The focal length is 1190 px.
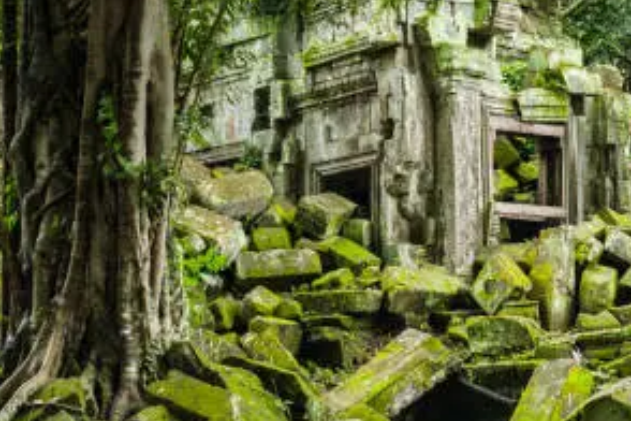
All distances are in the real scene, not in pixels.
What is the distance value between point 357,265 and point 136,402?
625 cm

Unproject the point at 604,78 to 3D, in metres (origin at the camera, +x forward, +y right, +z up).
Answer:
(15.34, 3.77, 1.73)

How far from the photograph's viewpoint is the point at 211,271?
36.5 feet

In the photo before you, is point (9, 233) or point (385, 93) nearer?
point (9, 233)

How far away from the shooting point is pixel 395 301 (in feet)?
36.5

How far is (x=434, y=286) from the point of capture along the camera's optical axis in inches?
446

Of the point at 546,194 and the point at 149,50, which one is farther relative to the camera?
the point at 546,194

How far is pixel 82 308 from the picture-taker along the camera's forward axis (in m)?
6.27

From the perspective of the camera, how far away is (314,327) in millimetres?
10949

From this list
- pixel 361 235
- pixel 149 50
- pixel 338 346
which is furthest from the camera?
pixel 361 235

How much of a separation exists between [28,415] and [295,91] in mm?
9010

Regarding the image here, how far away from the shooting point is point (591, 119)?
14.6 m

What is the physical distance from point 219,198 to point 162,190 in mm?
6295

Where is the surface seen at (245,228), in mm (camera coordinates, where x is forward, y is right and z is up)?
(12367, -708, -185)

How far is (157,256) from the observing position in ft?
21.2

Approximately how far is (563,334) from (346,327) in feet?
6.51

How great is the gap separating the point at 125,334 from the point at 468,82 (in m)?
7.71

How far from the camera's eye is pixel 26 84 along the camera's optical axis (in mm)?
6656

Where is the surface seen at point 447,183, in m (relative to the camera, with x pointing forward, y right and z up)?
(13.02, 1.45, 0.29)

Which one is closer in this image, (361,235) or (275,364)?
(275,364)

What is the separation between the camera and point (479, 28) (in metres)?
13.4

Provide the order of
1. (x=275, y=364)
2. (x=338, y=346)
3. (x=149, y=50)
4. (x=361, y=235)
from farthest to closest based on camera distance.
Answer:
(x=361, y=235), (x=338, y=346), (x=275, y=364), (x=149, y=50)

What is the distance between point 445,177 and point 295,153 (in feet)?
7.42
